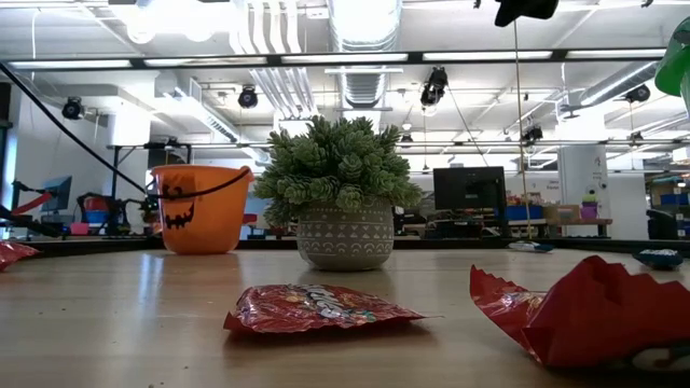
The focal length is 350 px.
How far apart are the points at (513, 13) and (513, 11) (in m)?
0.002
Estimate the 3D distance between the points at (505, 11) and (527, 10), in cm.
9.6
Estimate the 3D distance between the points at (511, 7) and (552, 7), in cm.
8.1
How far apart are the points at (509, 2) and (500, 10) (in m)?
0.01
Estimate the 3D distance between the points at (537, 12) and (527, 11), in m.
0.01
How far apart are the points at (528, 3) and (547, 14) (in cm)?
7.3
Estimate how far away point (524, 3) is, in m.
0.36
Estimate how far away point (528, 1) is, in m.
0.36
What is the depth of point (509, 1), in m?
0.36
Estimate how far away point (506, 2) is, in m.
0.36
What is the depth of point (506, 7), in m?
0.36
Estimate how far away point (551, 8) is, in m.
0.40
